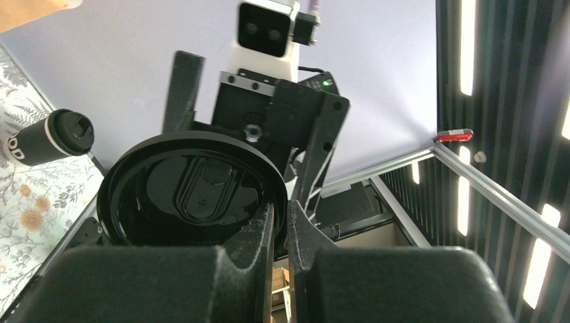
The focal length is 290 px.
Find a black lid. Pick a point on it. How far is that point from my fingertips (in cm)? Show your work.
Where the fingertips would meet: pixel (282, 201), depth ≈ 14.9 cm
Black lid: pixel (72, 129), depth ≈ 51.9 cm
Forward = object depth - fingertip depth = 51.9 - 14.9 = 37.0 cm
Right of the fingertips ≈ -38.6 cm
Down from the fingertips ≈ -8.2 cm
Total distance = √(forward² + right² + down²) = √(37.0² + (-38.6)² + (-8.2)²) = 54.1 cm
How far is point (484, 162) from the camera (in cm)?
304.4
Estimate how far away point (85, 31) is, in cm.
64.9
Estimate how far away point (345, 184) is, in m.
0.927
